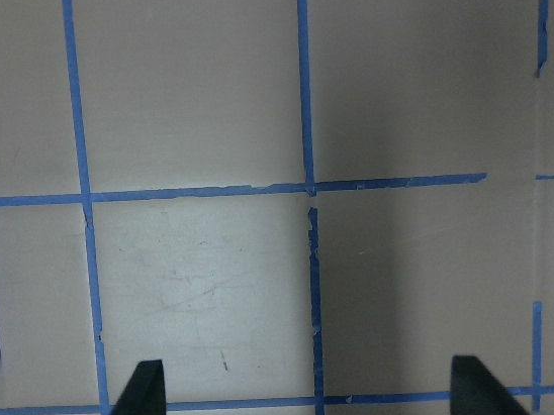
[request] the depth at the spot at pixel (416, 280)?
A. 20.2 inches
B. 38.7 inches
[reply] A
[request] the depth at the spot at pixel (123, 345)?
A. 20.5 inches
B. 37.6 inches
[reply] A
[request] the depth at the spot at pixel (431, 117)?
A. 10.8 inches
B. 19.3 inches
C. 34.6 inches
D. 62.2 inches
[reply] B
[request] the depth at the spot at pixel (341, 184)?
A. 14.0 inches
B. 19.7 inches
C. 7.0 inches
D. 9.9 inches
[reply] B
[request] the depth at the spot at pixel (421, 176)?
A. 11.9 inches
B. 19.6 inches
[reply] B
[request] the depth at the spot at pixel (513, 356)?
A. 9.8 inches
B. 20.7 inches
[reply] B
